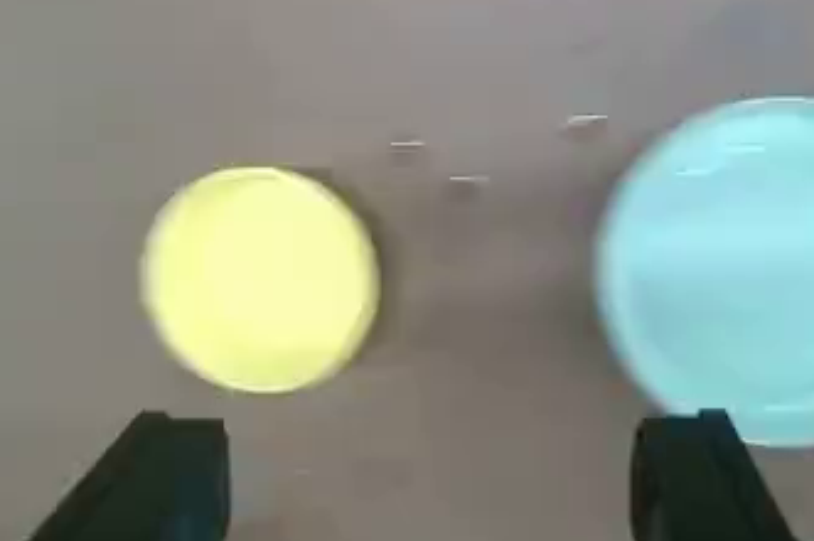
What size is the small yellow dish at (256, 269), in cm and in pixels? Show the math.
Physical size ≈ 12.2 cm
Opposite edges: (141, 280), (377, 280)
Size in the image = 377 - 141 = 236 px
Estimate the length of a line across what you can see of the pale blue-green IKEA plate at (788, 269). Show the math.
Physical size ≈ 18.2 cm
Opposite edges: (785, 99), (785, 443)
Size in the image = 443 - 99 = 344 px
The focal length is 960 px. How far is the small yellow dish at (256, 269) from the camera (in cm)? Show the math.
Depth = focal length * physical size / size in the image = 960 * 12.2 / 236 = 49.6 cm
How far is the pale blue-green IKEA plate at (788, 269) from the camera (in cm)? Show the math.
Depth = focal length * physical size / size in the image = 960 * 18.2 / 344 = 50.8 cm
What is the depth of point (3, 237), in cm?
55.1
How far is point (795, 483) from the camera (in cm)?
51.3
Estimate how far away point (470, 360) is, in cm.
52.7
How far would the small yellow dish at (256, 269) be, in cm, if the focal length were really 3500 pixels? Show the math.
Depth = focal length * physical size / size in the image = 3500 * 12.2 / 236 = 180.9 cm
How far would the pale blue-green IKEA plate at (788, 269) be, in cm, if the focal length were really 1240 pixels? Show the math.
Depth = focal length * physical size / size in the image = 1240 * 18.2 / 344 = 65.6 cm
